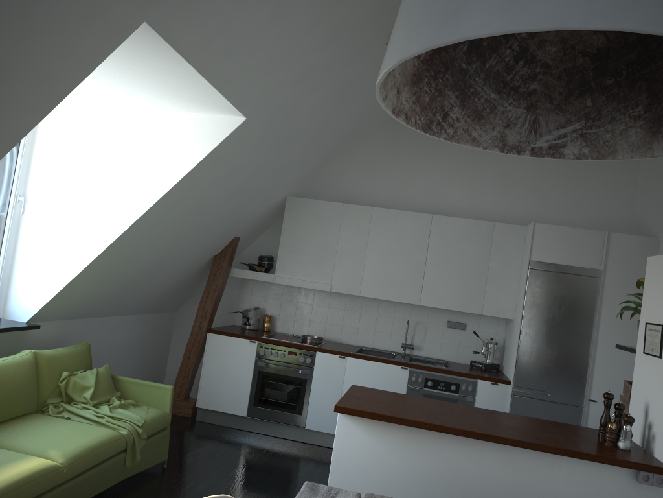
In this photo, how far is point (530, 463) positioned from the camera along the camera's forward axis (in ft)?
9.67

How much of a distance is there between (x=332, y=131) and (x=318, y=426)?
9.08 ft

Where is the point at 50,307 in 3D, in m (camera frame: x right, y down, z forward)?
(-2.05, 0.43, 4.19)

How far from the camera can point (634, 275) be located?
5.05m

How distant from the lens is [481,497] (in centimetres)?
298

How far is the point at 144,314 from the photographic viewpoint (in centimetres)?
583

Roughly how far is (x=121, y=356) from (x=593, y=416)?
4.35 m

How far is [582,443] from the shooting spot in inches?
120

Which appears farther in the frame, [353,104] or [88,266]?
[353,104]

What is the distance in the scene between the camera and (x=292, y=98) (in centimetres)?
419

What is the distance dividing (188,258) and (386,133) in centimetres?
253

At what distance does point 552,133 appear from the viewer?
139cm

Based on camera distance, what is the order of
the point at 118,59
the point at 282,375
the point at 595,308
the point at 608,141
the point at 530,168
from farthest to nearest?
the point at 530,168 → the point at 282,375 → the point at 595,308 → the point at 118,59 → the point at 608,141

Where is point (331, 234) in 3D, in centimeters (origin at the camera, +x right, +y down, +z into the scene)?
(0, -15, 583)

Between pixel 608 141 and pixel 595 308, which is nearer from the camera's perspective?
pixel 608 141

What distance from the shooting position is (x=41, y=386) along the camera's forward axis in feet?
12.5

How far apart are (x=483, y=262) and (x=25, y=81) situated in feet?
14.1

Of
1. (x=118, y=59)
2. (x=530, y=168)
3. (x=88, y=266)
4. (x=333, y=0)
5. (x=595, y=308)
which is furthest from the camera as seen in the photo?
(x=530, y=168)

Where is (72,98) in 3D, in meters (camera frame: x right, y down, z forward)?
(-1.86, -1.08, 4.12)

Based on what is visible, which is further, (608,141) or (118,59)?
(118,59)

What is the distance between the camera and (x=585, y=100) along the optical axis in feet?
4.44

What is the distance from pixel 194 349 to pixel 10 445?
273 cm

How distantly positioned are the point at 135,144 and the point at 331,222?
7.55ft
